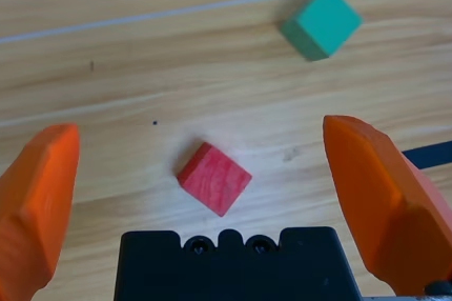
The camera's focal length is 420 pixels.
For the green cube seen at (326,23), the width is 2 inches.
